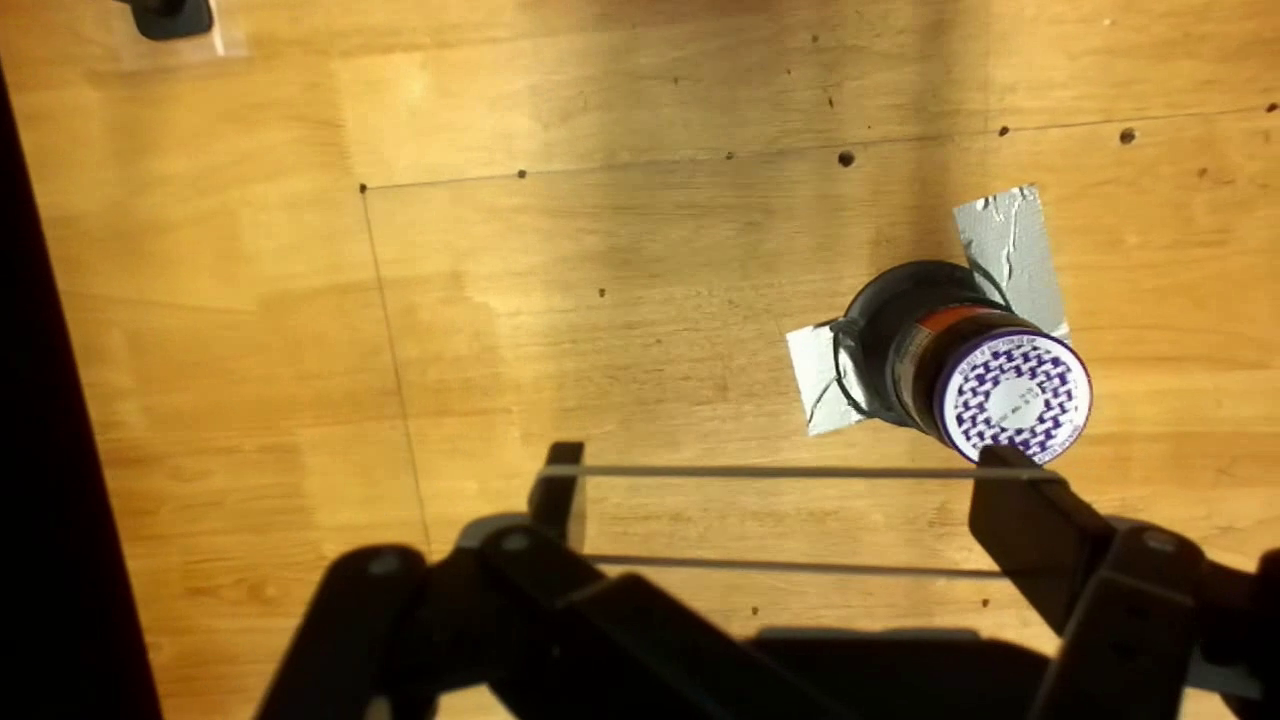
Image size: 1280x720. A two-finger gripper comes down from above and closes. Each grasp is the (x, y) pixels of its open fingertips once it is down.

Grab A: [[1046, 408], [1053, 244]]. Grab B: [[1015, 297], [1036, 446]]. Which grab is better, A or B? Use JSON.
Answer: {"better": "B", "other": "finger_hits_object"}

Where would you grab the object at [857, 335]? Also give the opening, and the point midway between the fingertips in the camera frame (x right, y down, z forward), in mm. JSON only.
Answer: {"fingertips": [[926, 457], [1027, 300]], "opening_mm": 87, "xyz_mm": [159, 8, 350]}

